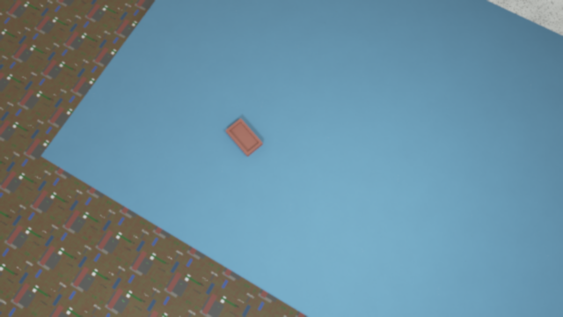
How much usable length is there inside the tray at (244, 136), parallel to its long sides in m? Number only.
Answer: 0.07
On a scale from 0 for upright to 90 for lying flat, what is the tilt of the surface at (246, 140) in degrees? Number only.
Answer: 90
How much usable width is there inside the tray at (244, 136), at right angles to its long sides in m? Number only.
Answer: 0.04
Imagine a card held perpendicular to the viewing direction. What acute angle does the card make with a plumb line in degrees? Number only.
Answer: 76
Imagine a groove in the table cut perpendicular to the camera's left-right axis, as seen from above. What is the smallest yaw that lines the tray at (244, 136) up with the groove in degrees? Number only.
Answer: 41
